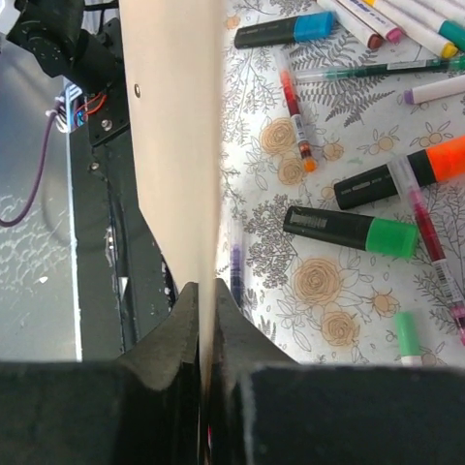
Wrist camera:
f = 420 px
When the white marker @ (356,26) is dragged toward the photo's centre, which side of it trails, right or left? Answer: right
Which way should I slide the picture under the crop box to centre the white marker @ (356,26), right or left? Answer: left
